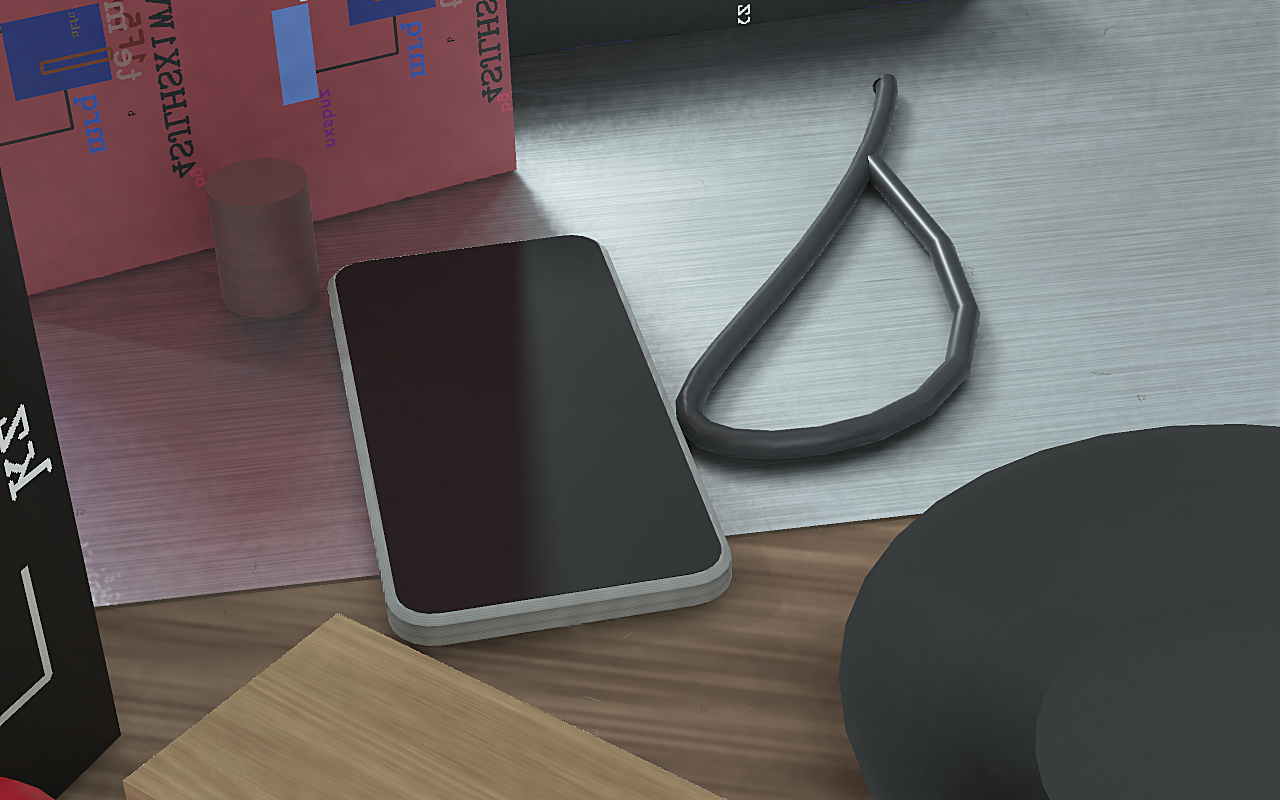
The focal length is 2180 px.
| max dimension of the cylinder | 3.9 centimeters |
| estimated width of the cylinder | 2.4 centimeters |
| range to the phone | 47.6 centimeters |
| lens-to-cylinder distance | 52.7 centimeters |
